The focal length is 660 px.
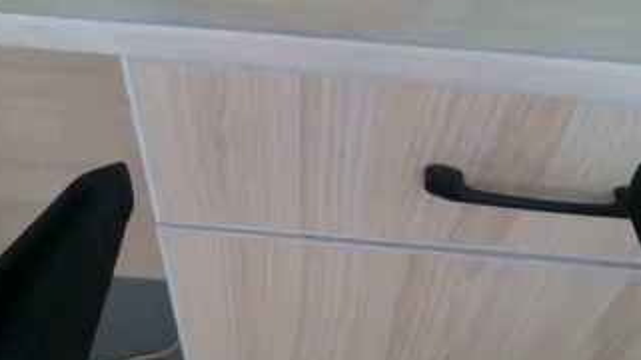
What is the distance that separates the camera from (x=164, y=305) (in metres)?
1.246

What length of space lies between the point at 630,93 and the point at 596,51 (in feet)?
0.084

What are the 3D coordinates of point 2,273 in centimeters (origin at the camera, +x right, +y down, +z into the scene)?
(-4.5, 1.3, 9.4)

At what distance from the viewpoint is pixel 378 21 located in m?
0.306

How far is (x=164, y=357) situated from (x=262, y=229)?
34.24 inches

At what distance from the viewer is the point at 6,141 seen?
41.28 inches

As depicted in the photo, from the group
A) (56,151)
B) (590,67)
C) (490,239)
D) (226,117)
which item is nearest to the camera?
(590,67)

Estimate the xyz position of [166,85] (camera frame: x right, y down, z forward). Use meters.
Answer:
(-0.077, -0.047, 0.334)

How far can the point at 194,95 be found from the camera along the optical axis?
337 millimetres

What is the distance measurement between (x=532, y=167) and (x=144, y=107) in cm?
20.6

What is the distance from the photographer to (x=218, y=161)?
36.9 centimetres

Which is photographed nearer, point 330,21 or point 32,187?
point 330,21

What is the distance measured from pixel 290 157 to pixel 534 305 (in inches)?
7.77

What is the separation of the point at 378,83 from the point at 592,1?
11.0 cm

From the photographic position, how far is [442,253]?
1.333ft

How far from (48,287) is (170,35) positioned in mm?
219

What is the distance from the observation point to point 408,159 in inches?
13.91

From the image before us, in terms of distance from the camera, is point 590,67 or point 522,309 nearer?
point 590,67

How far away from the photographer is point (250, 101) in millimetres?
335

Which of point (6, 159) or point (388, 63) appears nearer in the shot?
point (388, 63)

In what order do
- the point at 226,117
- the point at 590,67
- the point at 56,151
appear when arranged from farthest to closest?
the point at 56,151 > the point at 226,117 > the point at 590,67

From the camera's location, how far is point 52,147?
105.1 centimetres

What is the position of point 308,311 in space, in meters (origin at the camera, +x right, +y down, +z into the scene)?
(-0.008, 0.093, 0.463)
